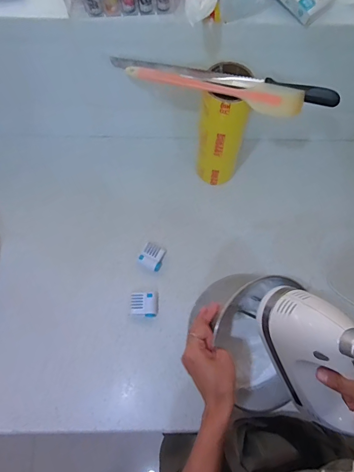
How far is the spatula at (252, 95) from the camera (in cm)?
53.6
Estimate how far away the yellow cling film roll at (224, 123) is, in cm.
66.4
